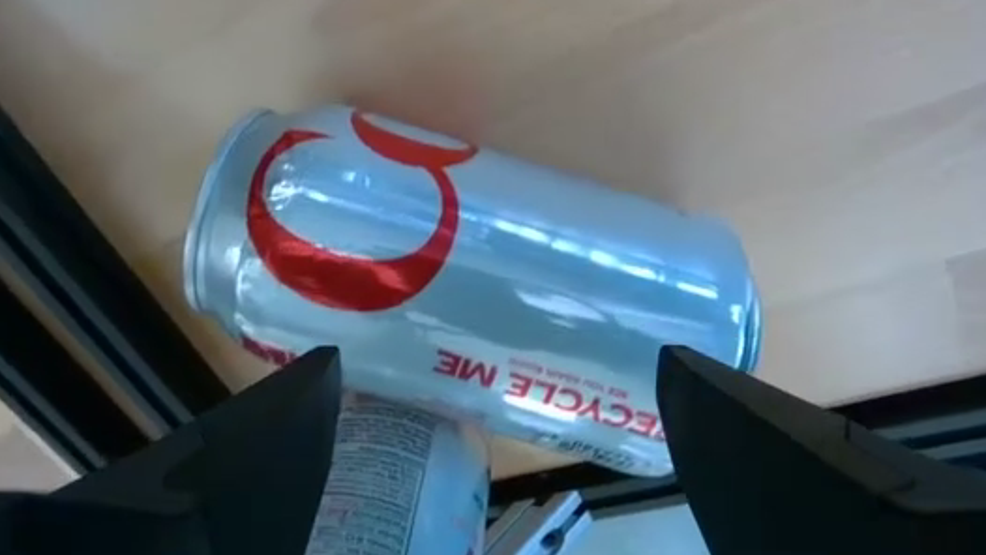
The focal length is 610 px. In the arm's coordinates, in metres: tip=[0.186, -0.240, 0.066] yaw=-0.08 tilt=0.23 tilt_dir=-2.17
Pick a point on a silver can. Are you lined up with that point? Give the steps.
Silver can: at (469, 299)
Going straight down, the gripper lands at: (498, 293)
Error right in the picture ≈ -0.006 m
Error up in the picture ≈ -0.001 m
Picture right, in the arm's axes = (cos(yaw), sin(yaw)) = (cos(-0.08), sin(-0.08)) = (0.997, -0.080)
Picture up, in the arm's axes = (-sin(yaw), cos(yaw)) = (0.080, 0.997)
Move = error right × picture right + error up × picture up = -0.006 × (0.997, -0.080) + (-0.001) × (0.080, 0.997) = (-0.006, -0.001) m
Goal = tip + move = (0.186, -0.240) + (-0.006, -0.001) = (0.180, -0.241) m
Length of the move = √((-0.006)² + (-0.001)²) = 0.006 m
Lined up (within 0.02 m)? 0.006 < 0.02, so yes
